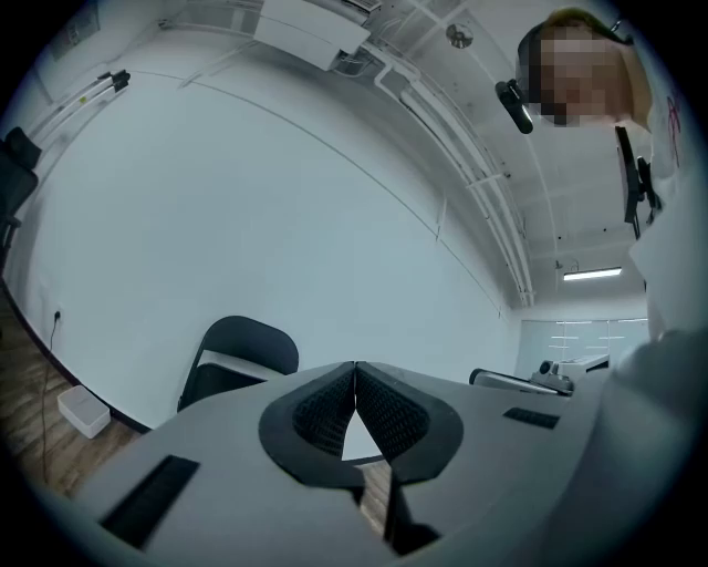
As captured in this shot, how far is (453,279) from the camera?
64.31 inches

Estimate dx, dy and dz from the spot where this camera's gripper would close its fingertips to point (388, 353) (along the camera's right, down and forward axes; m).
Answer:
(0.241, 0.452, 1.004)

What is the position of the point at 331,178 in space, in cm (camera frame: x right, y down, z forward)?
(-14.6, -67.6, 98.2)

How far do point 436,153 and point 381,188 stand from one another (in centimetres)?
138.7

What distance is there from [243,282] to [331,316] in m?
0.485

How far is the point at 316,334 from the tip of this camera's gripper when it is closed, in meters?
0.824

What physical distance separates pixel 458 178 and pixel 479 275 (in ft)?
4.655

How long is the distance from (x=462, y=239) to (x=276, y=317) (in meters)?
2.209

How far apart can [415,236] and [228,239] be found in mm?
1332

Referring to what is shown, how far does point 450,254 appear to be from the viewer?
5.438ft

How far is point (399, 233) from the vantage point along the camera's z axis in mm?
1259

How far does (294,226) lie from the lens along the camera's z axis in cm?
84.9

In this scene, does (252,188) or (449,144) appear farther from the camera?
(449,144)

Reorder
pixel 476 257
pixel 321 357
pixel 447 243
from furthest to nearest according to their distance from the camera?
1. pixel 476 257
2. pixel 447 243
3. pixel 321 357

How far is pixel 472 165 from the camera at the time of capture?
122.7 cm

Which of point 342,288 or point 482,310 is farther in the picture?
point 482,310

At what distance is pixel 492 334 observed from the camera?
232.8 cm

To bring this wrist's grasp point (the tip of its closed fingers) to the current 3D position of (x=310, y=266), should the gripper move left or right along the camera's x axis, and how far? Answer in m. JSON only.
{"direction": "left", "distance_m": 0.242}

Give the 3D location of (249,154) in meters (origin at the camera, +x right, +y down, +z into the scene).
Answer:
(-0.591, -0.727, 0.718)

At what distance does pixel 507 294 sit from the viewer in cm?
296.8

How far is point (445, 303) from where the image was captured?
151.8cm

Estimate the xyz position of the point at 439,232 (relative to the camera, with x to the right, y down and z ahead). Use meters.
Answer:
(0.891, -0.524, 1.580)

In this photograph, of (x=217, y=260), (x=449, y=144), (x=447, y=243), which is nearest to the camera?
(x=217, y=260)

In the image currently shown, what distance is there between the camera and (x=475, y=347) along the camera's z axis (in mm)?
1894

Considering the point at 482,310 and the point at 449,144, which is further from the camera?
the point at 482,310

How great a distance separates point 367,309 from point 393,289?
0.848 feet

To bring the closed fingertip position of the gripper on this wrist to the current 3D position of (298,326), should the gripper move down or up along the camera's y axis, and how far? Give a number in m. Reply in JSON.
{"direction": "down", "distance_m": 0.173}
